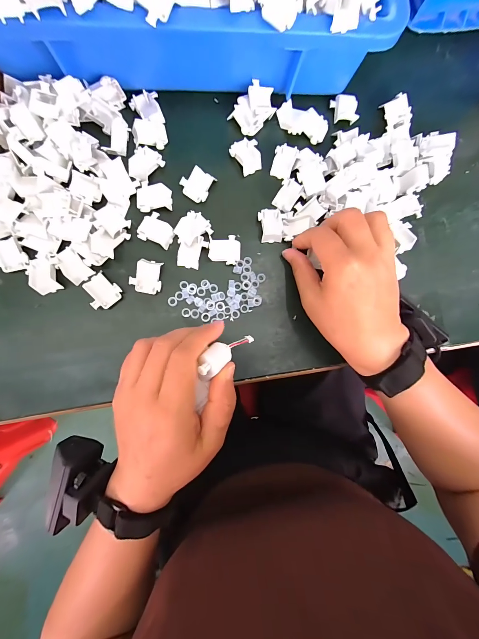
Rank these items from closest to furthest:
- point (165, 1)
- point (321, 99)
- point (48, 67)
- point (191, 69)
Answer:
point (165, 1) → point (48, 67) → point (191, 69) → point (321, 99)

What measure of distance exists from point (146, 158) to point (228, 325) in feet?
0.614

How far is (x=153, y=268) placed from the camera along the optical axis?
0.261 m

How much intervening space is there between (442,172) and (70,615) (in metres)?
0.572

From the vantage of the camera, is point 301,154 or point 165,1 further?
point 301,154

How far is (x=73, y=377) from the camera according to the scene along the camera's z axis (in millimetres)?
258

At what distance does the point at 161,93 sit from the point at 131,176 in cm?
9.2

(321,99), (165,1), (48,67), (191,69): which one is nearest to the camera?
(165,1)

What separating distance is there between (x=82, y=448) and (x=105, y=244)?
180 mm

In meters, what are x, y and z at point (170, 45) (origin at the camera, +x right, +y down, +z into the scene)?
(-0.063, -0.250, 0.247)

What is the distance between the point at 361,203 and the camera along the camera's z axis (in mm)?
277

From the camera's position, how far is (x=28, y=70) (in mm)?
247

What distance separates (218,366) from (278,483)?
21.5 centimetres

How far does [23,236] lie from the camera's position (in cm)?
24.8

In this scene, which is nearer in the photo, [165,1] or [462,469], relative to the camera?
[165,1]

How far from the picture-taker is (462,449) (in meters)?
0.247

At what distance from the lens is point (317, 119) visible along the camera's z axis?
0.288 meters

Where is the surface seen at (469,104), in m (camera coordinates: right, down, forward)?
(0.274, -0.257, 0.323)

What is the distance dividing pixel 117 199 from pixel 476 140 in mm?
418

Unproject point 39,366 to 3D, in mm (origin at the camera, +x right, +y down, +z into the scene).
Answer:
(-188, 45, 255)

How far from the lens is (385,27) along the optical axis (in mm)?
221

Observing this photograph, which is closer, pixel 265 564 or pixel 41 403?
pixel 265 564

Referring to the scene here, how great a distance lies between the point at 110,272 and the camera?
26.6 centimetres
